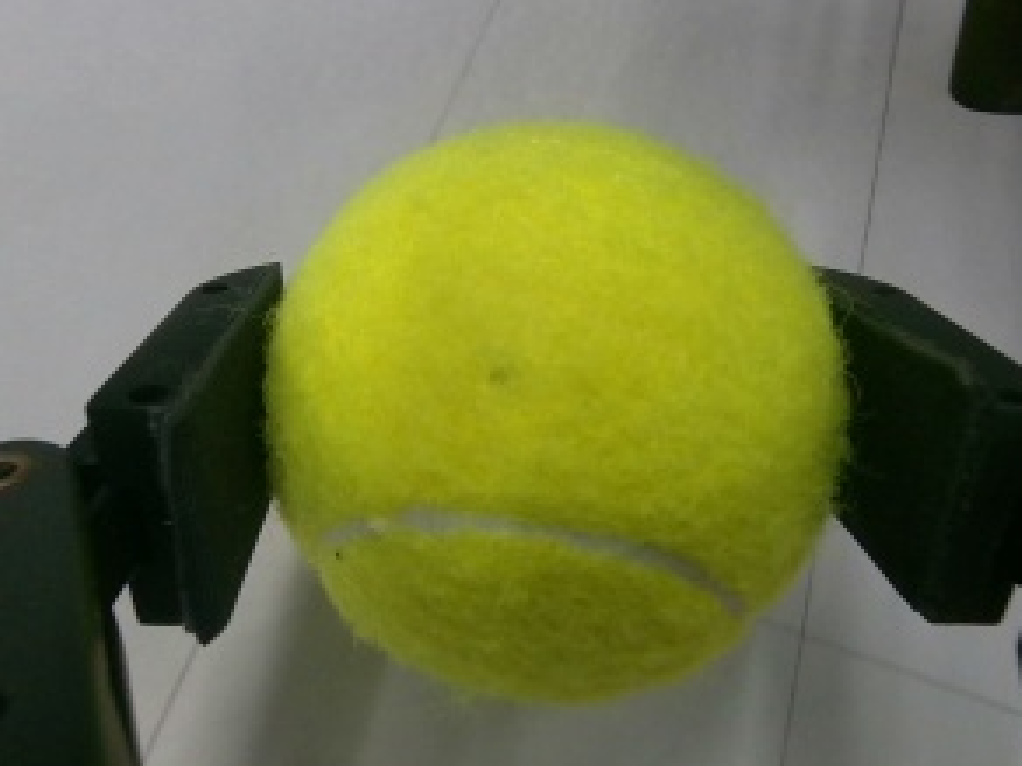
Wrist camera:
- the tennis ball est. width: 5.4 centimetres
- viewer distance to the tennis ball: 5.8 centimetres
